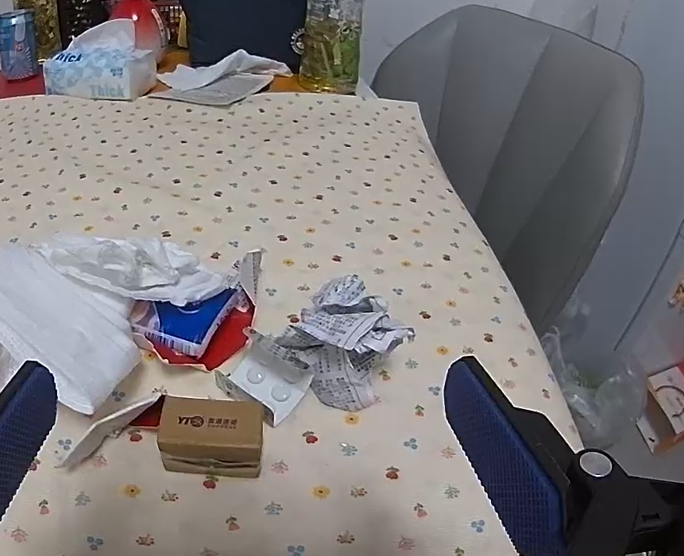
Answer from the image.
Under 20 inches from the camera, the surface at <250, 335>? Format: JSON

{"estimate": true}

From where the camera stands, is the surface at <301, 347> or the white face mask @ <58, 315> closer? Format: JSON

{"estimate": "white face mask @ <58, 315>"}

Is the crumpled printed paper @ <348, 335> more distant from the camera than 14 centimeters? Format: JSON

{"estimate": true}

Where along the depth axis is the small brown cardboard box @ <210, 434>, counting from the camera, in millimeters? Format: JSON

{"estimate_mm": 201}

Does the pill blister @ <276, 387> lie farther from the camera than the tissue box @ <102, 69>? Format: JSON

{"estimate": false}

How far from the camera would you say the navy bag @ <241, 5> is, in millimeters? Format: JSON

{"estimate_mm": 633}

